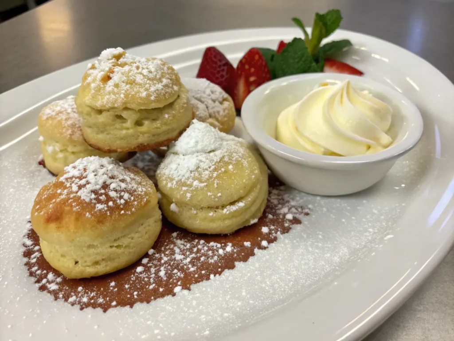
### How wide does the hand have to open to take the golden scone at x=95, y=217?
That'd be about 0.051 m.

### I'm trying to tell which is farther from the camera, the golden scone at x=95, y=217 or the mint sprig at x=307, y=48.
The mint sprig is further.

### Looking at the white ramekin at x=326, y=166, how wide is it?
0.078 m wide.

